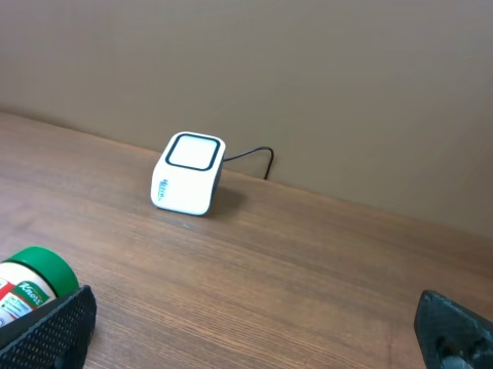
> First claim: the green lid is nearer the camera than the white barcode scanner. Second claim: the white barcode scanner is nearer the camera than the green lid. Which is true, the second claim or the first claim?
The first claim.
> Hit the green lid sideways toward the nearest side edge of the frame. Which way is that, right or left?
Left.
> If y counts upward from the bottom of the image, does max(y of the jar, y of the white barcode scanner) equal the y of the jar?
No.
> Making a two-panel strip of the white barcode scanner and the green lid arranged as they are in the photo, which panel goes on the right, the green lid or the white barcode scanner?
The white barcode scanner.
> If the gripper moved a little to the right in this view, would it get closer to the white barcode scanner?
No.
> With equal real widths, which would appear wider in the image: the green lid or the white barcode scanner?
The green lid.
